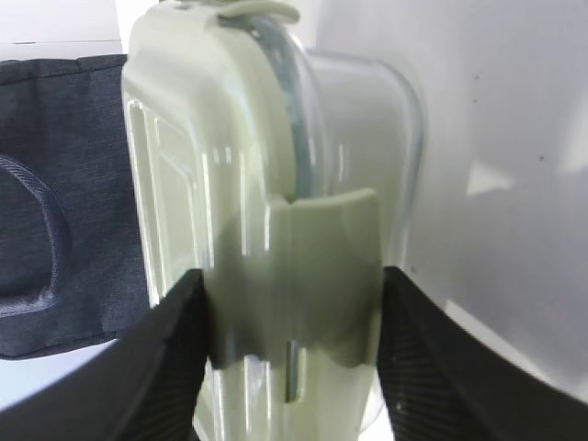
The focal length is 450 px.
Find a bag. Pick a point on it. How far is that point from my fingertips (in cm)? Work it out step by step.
Where the fingertips would meet: at (291, 298), depth ≈ 12.1 cm
Bag: at (74, 287), depth ≈ 34.0 cm
Ahead = object depth − fingertip depth = 34.0 − 12.1 = 21.9 cm
Right of the fingertips ≈ -16.5 cm
Down from the fingertips ≈ 3.7 cm
Total distance = √(ahead² + right² + down²) = √(21.9² + (-16.5)² + 3.7²) = 27.7 cm
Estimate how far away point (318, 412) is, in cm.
9.6
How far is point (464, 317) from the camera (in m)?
0.118
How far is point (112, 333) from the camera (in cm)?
36.9
